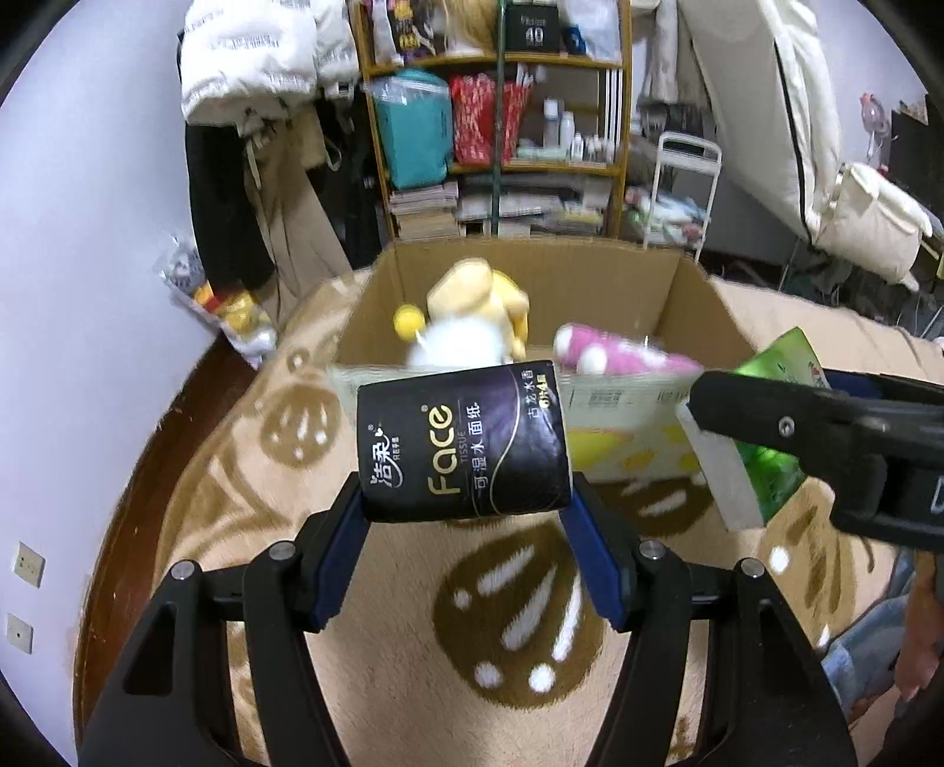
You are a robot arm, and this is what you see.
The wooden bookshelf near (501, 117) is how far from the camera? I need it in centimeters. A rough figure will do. The depth of the wooden bookshelf near (501, 117) is 70 centimeters.
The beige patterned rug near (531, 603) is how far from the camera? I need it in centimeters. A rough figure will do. The depth of the beige patterned rug near (531, 603) is 19 centimeters.
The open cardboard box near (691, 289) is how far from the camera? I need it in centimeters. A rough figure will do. The depth of the open cardboard box near (691, 289) is 24 centimeters.
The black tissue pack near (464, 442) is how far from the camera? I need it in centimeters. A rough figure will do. The depth of the black tissue pack near (464, 442) is 10 centimeters.
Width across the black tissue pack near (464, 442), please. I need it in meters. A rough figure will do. Width-wise, the black tissue pack near (464, 442) comes in at 0.04 meters.
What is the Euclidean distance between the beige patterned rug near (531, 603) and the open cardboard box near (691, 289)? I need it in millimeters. Measured point to point, the beige patterned rug near (531, 603) and the open cardboard box near (691, 289) are 251 millimeters apart.
